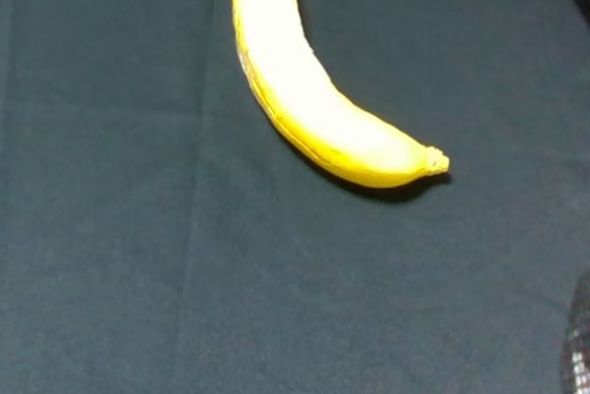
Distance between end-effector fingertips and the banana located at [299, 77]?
27.4 centimeters, roughly.
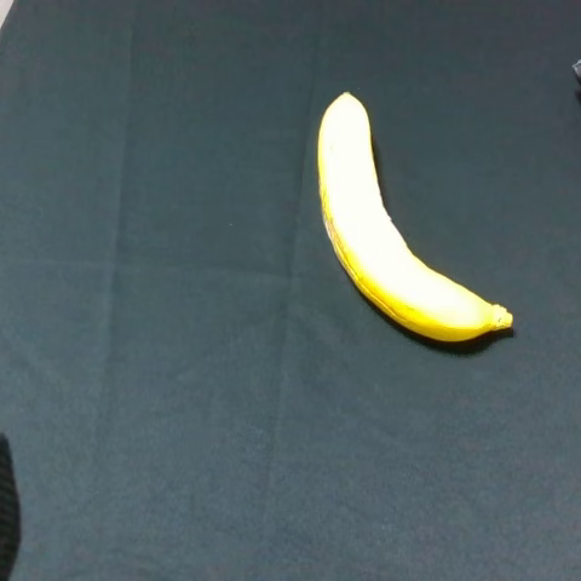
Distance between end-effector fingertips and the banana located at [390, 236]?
27.9 centimeters, roughly.
